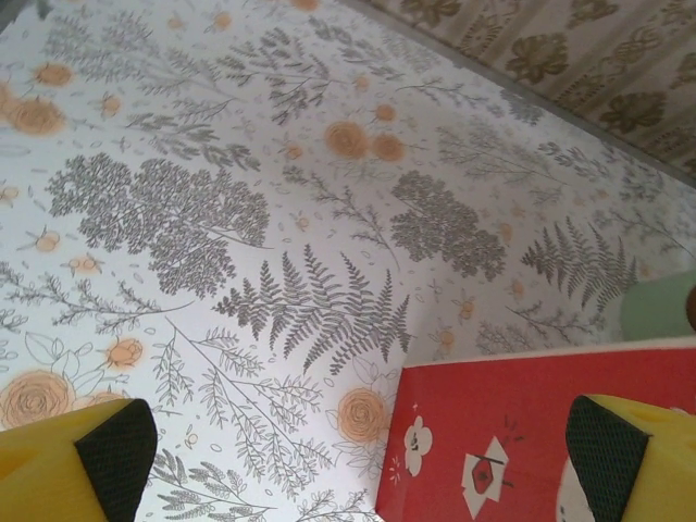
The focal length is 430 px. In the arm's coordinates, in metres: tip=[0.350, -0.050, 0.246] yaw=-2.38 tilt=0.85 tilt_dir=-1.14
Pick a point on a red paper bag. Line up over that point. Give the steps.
Red paper bag: at (476, 451)
Where the gripper would land: (247, 412)
Gap right in the picture ≈ 0.106 m
Gap up in the picture ≈ -0.021 m
Picture right, in the arm's axes = (cos(yaw), sin(yaw)) = (cos(-2.38), sin(-2.38)) = (-0.724, -0.690)
Picture up, in the arm's axes = (-sin(yaw), cos(yaw)) = (0.690, -0.724)
Move = gap right × picture right + gap up × picture up = 0.106 × (-0.724, -0.690) + (-0.021) × (0.690, -0.724) = (-0.091, -0.058) m
Target = tip + move = (0.350, -0.050) + (-0.091, -0.058) = (0.259, -0.108) m
Length of the move = √((-0.091)² + (-0.058)²) = 0.108 m
Lined up already (within 0.02 m)? 0.108 ≥ 0.02, so no
